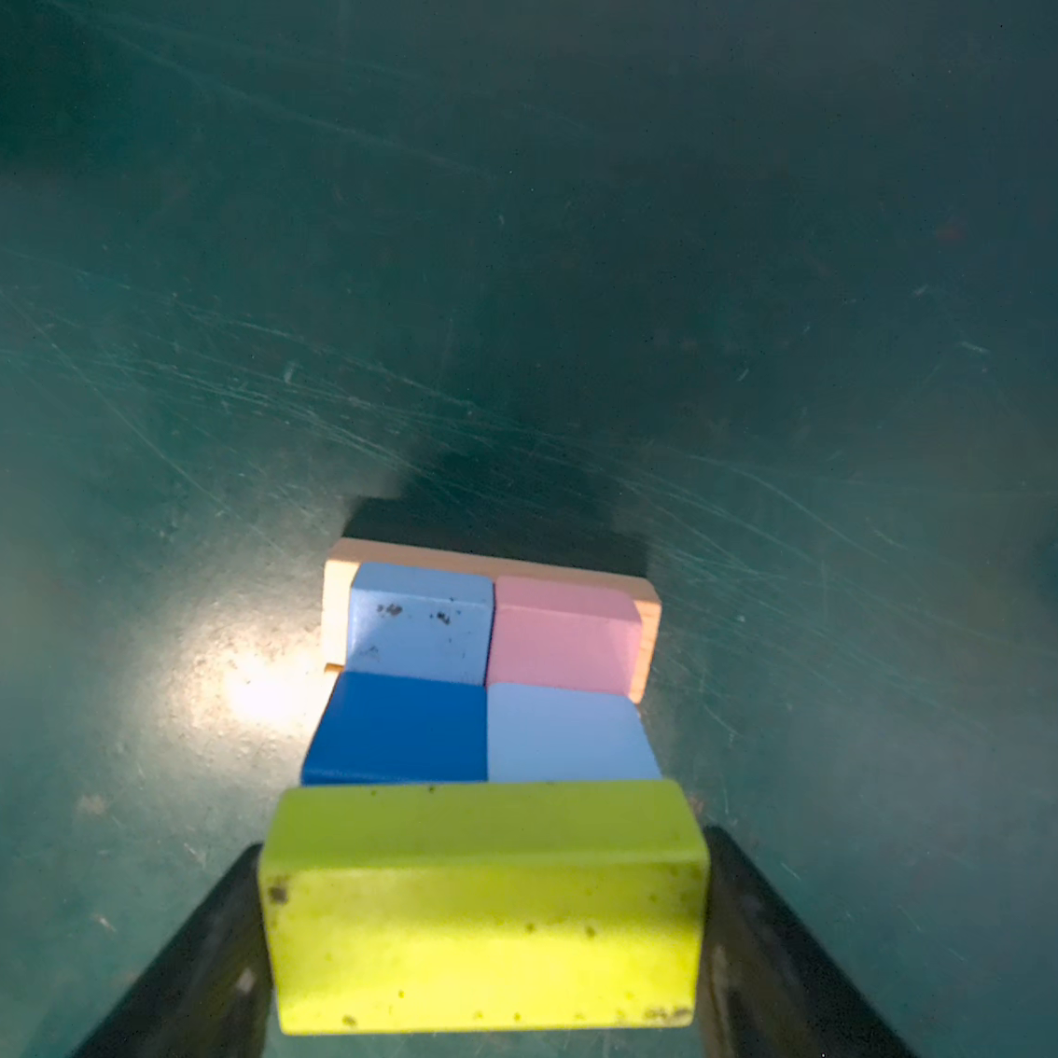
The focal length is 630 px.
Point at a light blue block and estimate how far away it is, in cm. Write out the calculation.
Position in the image: (419, 616)
Edges: (349, 615), (489, 631)
Size in the image = sqrt((489 - 349)**2 + (631 - 615)**2) = 141 px
Actual size ~ 2.8 cm
Distance from the camera = focal length * actual size / size in the image = 630 * 2.8 / 141 = 12.5 cm
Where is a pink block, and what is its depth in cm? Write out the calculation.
Position in the image: (563, 627)
Edges: (492, 629), (640, 644)
Size in the image = sqrt((640 - 492)**2 + (644 - 629)**2) = 149 px
Actual size ~ 2.9 cm
Distance from the camera = focal length * actual size / size in the image = 630 * 2.9 / 149 = 12.3 cm
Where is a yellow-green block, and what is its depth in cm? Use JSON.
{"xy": [463, 907], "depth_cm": 8.3}
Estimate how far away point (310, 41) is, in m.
0.124
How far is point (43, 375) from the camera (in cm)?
14.3
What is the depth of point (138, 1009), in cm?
6.1
